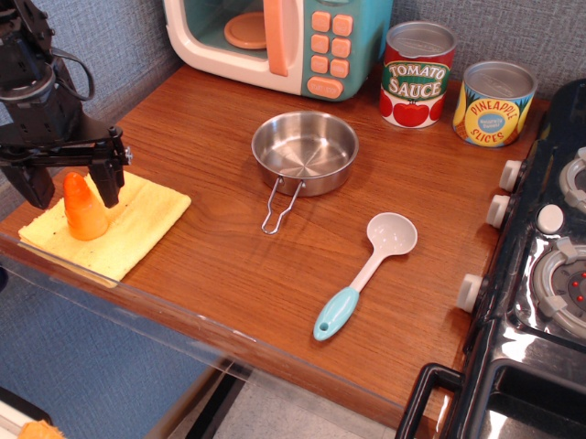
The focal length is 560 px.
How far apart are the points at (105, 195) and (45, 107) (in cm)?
7.9
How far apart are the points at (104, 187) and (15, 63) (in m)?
0.104
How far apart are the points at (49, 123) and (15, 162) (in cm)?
5.4
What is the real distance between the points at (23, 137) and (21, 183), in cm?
4.4
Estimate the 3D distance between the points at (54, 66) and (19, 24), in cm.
4.0
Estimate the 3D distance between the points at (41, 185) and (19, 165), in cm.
3.2
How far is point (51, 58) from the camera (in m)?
0.371
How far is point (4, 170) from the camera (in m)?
0.398
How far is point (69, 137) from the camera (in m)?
0.383
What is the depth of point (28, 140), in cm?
37.9
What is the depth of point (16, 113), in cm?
36.2
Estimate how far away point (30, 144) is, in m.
0.381
